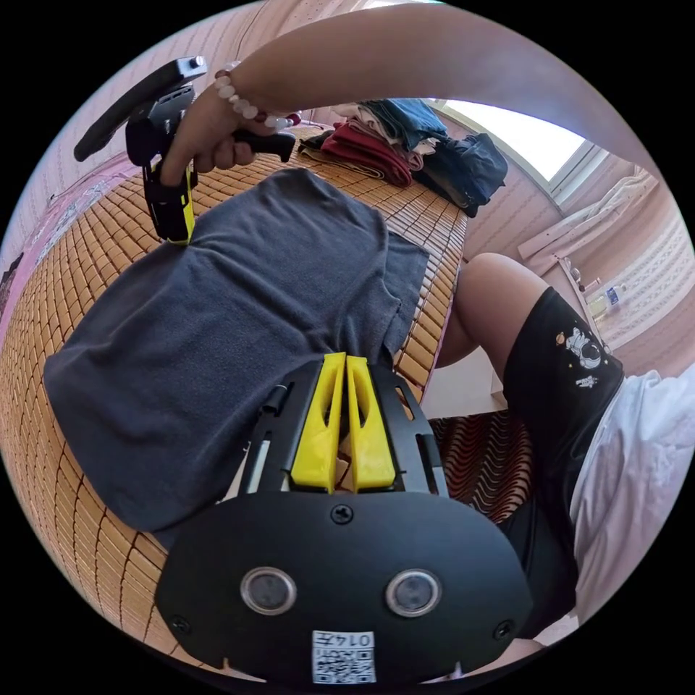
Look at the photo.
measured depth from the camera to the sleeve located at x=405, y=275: 31.7 cm.
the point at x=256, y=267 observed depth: 23.7 cm.
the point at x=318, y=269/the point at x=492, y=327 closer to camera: The point at x=318, y=269.
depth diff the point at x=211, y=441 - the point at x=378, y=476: 9.0 cm.
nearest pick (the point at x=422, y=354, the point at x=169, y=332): The point at x=169, y=332.
